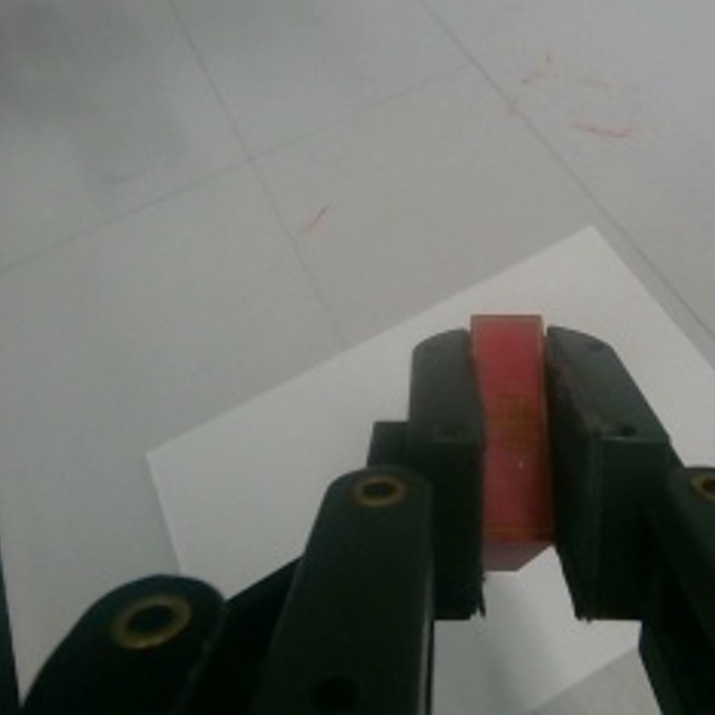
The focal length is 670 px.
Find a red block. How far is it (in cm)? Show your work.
Position in the image: (505, 334)
Edge pixels: (506, 317), (519, 567)
Size in the image = √((519 - 506)² + (567 - 317)²) = 250 px
Real size ≈ 4.0 cm
Depth = focal length · real size / size in the image = 670 · 4.0 / 250 = 10.7 cm
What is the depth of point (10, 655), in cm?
17.8
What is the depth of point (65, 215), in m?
0.236
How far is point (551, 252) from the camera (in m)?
0.204
